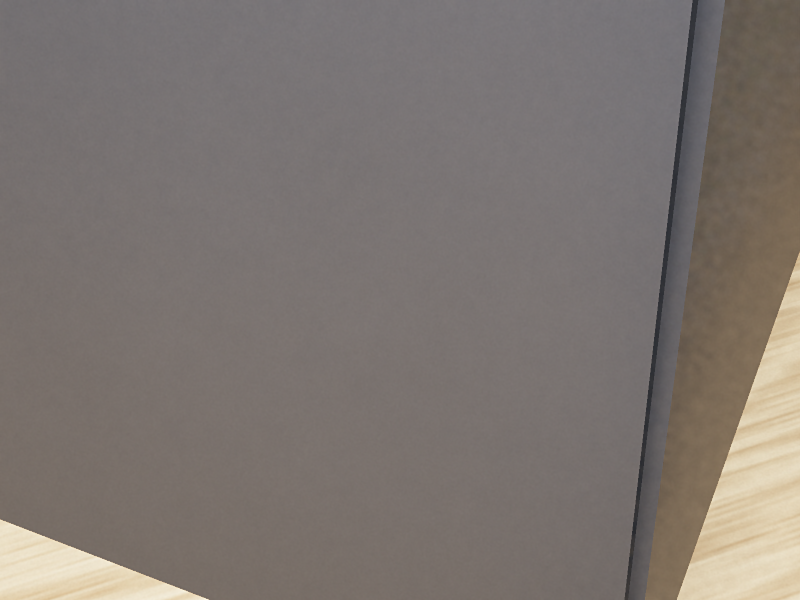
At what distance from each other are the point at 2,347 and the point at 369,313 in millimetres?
111

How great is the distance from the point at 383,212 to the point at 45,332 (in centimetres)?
11.0

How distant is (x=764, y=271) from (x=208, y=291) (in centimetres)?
15.0

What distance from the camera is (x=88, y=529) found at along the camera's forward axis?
364mm

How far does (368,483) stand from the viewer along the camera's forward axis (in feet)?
0.942

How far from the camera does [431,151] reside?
0.695ft

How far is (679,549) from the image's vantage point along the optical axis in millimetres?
322

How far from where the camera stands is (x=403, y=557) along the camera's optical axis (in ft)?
0.992

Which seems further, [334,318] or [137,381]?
[137,381]

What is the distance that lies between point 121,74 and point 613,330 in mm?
95

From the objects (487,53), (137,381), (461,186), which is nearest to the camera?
(487,53)

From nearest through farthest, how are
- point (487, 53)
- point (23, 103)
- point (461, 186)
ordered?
point (487, 53)
point (461, 186)
point (23, 103)

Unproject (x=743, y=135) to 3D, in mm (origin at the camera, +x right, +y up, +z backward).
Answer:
(59, 28, -229)

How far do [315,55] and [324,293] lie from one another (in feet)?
0.179

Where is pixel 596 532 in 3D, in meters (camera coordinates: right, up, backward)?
(0.039, -0.046, -0.264)

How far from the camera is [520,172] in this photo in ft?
0.679

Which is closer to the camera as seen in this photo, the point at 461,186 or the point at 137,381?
the point at 461,186

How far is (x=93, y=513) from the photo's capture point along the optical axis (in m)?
0.356

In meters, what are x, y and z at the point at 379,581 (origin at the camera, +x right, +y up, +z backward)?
(-0.005, -0.066, -0.315)

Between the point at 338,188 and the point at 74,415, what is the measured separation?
0.126 meters

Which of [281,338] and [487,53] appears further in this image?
[281,338]

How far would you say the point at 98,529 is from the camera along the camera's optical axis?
0.361m

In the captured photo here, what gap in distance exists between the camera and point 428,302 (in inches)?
9.35
